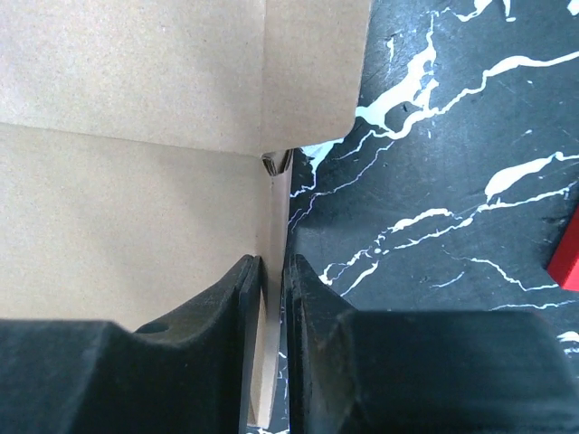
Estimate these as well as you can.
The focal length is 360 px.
To come in line with the stationary gripper, must the red block at <564, 267> move to the left? Answer yes or no.
yes
In the picture, is the slim brown paper box at <123, 223> further left or further right than the red block at <564, 267>?
left
